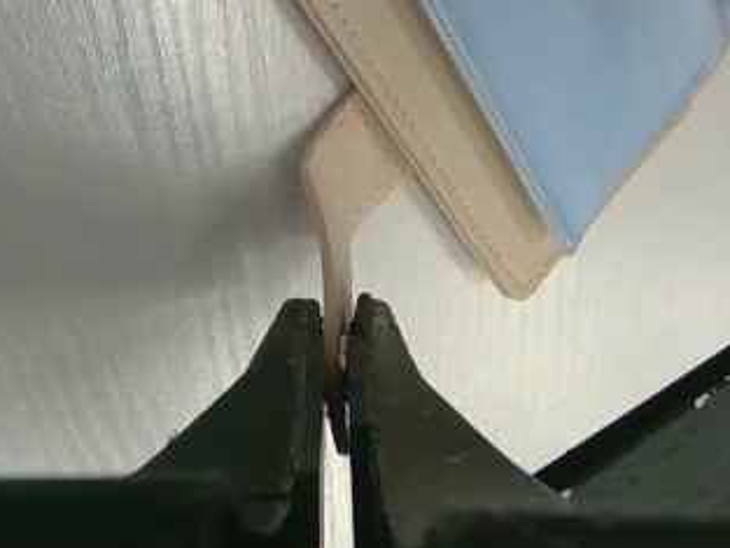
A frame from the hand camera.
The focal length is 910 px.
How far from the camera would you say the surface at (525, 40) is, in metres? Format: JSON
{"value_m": 0.152}

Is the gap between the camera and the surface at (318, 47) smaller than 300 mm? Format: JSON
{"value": true}

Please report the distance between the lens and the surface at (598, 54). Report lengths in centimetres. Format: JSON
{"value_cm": 16.4}

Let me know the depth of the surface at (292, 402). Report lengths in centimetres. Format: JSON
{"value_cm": 10.0}

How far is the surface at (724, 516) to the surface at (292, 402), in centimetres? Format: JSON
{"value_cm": 6.9}

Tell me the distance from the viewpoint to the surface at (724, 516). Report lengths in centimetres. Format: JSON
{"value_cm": 3.4}

